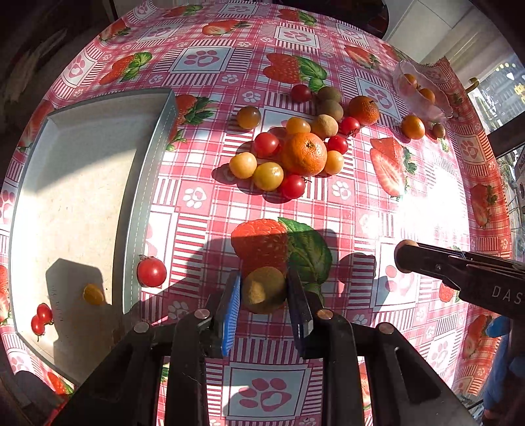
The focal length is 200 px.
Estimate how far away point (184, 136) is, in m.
0.173
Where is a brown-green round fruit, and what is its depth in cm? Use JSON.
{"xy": [264, 289], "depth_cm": 11.0}
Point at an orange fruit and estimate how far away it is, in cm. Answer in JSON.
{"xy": [412, 127], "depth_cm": 19.2}
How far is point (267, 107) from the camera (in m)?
0.191
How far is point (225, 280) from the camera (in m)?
0.153
